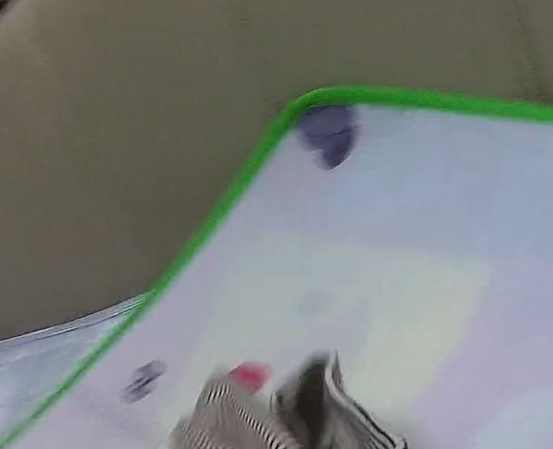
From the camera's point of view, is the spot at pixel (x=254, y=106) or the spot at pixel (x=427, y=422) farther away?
spot at pixel (x=254, y=106)
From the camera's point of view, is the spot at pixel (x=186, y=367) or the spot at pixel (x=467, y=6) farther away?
spot at pixel (x=186, y=367)
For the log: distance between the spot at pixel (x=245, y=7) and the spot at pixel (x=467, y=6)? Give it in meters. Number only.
0.138
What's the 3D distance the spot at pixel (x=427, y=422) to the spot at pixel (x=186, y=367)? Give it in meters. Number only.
0.189
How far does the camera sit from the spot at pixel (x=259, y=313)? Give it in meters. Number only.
0.367
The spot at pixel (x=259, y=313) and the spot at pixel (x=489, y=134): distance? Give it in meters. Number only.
0.192
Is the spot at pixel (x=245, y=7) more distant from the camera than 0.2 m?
yes
